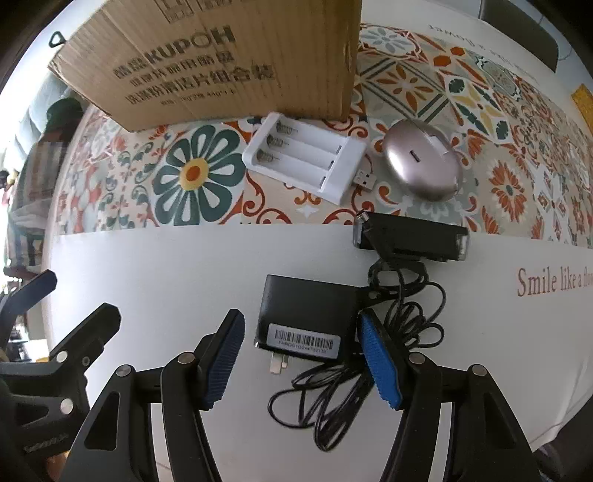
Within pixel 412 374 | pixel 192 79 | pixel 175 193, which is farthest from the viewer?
pixel 175 193

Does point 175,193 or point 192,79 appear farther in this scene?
point 175,193

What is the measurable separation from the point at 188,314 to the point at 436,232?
0.170 m

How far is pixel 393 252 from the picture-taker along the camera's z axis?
115 millimetres

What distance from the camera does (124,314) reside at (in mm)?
155

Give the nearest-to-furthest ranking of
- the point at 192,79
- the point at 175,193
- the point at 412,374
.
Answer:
the point at 412,374 → the point at 192,79 → the point at 175,193

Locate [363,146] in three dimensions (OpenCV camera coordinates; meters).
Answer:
(0.041, -0.070, 0.132)

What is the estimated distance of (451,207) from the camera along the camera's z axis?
138 millimetres

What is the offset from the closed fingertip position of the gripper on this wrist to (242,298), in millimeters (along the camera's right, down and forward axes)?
(-39, -8, 16)

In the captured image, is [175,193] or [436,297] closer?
[436,297]

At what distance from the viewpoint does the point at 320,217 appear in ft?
0.480

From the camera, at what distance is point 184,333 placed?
0.147 metres

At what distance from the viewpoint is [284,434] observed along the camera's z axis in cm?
13.2

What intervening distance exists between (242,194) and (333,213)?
0.064 meters

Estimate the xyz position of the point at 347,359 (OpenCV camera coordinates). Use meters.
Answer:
(0.025, 0.054, 0.108)

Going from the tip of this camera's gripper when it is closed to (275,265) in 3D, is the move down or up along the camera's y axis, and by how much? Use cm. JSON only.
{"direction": "up", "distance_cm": 3.0}

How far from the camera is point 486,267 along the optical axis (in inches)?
5.11

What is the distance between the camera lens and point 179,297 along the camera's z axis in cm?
15.1

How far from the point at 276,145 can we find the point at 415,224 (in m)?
0.105

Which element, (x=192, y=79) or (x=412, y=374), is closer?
(x=412, y=374)

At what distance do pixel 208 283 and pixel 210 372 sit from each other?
0.089 m

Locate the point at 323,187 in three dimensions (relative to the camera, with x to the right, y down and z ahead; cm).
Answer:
(1.4, -4.1, 13.3)

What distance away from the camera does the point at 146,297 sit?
0.154 m

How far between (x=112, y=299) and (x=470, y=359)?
30.9 centimetres

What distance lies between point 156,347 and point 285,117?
205 mm

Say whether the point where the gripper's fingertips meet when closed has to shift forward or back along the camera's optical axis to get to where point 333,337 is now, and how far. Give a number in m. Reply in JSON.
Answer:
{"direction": "back", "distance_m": 0.024}

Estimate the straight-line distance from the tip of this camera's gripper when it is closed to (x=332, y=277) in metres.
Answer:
0.032
